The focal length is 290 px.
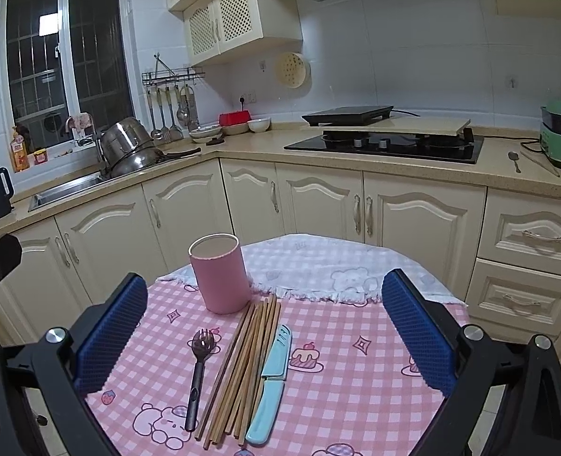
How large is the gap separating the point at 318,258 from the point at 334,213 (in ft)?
1.72

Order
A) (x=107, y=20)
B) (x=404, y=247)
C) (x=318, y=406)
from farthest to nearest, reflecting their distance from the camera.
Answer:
(x=107, y=20) → (x=404, y=247) → (x=318, y=406)

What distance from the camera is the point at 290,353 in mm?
368

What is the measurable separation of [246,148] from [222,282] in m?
1.05

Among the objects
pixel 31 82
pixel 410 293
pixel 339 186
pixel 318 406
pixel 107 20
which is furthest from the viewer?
pixel 107 20

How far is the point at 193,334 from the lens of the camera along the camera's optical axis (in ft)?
1.36

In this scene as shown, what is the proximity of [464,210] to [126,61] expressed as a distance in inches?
78.50

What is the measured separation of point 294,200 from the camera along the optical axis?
1.18 metres

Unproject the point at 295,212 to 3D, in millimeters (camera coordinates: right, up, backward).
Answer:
(62, 64, -1206)

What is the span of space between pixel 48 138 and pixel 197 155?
1005 mm

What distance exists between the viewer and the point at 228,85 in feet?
6.49

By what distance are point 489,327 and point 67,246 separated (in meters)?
1.63

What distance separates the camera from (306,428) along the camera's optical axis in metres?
0.26

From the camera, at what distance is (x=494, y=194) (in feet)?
2.04

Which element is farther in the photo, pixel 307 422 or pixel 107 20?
pixel 107 20

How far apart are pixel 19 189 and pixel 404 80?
84.58 inches

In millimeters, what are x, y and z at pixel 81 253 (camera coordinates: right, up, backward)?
(-848, -139, -1033)

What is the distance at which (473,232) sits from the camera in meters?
0.71

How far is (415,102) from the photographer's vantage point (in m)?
1.17

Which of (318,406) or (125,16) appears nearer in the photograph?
(318,406)

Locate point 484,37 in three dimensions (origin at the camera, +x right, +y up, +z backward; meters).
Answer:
(0.880, 0.749, -0.787)

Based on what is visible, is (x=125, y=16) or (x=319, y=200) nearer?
(x=319, y=200)

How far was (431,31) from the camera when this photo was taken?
0.94 metres
